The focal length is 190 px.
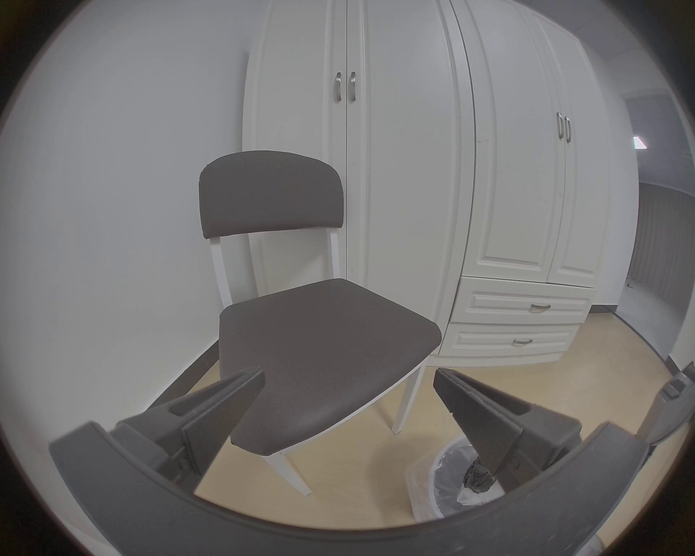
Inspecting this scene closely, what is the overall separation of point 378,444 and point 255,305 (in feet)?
1.83

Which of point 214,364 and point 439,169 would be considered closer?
point 439,169

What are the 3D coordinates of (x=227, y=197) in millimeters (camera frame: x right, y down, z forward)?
(-268, -182, 358)

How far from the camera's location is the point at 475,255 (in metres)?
0.55

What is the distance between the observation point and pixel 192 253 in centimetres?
62.1

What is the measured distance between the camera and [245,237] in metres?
0.93

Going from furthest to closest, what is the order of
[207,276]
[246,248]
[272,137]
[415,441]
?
[246,248], [207,276], [272,137], [415,441]

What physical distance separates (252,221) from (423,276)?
544mm

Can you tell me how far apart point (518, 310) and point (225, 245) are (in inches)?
51.63

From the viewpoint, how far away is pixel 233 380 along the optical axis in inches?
2.68

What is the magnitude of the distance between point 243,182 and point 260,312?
302 millimetres

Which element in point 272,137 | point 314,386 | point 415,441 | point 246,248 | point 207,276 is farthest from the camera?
point 246,248

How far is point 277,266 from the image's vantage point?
704mm

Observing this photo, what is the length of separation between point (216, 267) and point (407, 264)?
0.56m

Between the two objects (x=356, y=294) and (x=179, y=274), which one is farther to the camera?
(x=179, y=274)

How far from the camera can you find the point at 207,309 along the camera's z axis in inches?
28.05

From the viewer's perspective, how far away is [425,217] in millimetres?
543

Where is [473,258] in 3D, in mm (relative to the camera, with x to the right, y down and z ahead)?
(422, -66, 555)

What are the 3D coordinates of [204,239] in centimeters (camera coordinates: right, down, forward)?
(-60.9, -16.7, 67.4)

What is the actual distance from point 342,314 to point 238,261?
0.78 meters

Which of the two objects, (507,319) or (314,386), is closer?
(314,386)

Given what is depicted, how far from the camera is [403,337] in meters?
0.32

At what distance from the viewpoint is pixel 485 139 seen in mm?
409
